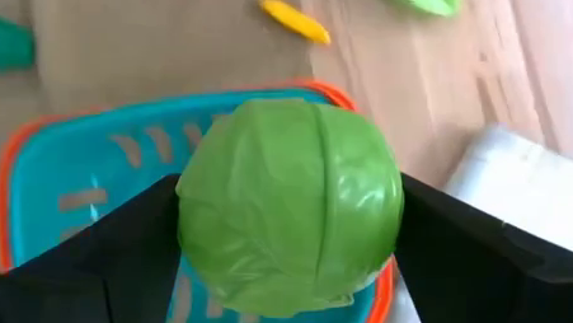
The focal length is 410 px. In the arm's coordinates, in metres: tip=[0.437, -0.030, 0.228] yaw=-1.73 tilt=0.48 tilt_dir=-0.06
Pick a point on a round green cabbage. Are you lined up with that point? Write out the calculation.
Round green cabbage: pixel (290, 206)
Where the gripper would land: (290, 190)
Error right in the image ~ -0.002 m
Error up in the image ~ -0.001 m
Image right, in the arm's axes = (cos(yaw), sin(yaw)) = (cos(-1.73), sin(-1.73)) = (-0.159, -0.987)
Image up, in the arm's axes = (-sin(yaw), cos(yaw)) = (0.987, -0.159)
Move = error right * image right + error up * image up = -0.002 * (-0.159, -0.987) + (-0.001) * (0.987, -0.159) = (-0.001, 0.002) m
Target = tip + move = (0.437, -0.030) + (-0.001, 0.002) = (0.436, -0.028) m
Distance to move = sqrt((-0.001)**2 + 0.002**2) = 0.002 m
Lined up (within 0.02 m)? 0.002 < 0.02, so yes
